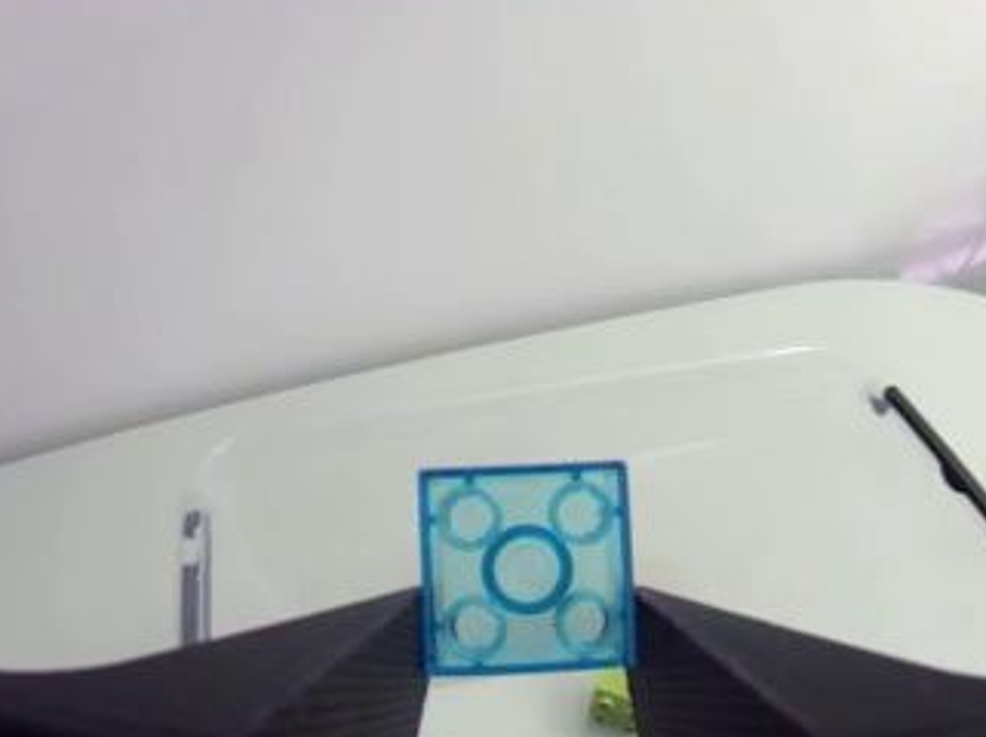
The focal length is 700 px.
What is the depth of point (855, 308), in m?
0.66
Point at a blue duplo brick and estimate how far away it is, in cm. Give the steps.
Pixel: (529, 560)
Edge pixels: (419, 573), (630, 565)
Size in pixels = √((630 - 419)² + (573 - 565)²) = 211 px
Physical size ≈ 3.2 cm
Distance = focal length × physical size / size in pixels = 700 × 3.2 / 211 = 10.6 cm
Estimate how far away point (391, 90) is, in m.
0.42
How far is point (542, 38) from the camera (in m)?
0.44
